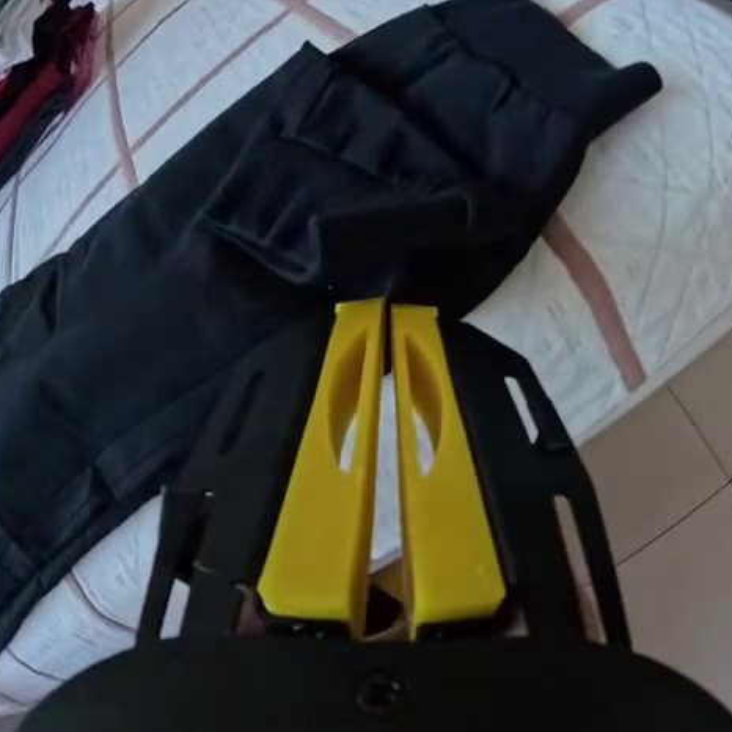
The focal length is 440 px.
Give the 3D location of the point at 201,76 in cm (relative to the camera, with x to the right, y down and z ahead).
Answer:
(-13.6, -23.3, 30.1)

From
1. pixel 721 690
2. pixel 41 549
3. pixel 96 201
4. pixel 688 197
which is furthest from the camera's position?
pixel 721 690

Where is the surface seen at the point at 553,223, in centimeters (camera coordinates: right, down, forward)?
(8.2, -6.3, 17.7)

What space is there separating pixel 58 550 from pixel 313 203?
28.6 cm

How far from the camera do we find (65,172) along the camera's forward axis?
1.194 ft

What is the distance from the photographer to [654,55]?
162mm

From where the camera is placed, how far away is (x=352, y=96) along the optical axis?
0.195 metres

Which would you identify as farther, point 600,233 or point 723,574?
point 723,574

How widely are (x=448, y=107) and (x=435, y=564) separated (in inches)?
7.64

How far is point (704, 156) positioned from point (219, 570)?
0.782 ft

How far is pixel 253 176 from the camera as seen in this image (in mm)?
201

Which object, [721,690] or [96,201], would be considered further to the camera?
[721,690]

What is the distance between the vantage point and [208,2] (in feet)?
1.128

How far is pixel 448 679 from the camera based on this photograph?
0.046 m

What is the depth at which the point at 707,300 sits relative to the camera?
18.3cm

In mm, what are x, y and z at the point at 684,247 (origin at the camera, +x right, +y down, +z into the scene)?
(146, -55, 167)

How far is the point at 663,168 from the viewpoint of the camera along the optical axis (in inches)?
6.31

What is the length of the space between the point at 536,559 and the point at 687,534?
2.528 ft

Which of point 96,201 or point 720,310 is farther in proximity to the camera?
point 96,201

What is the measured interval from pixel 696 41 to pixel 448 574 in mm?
274

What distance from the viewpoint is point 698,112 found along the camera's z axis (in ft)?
0.500

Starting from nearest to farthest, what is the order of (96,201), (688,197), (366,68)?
(688,197)
(366,68)
(96,201)

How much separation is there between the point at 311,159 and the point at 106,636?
0.356 m
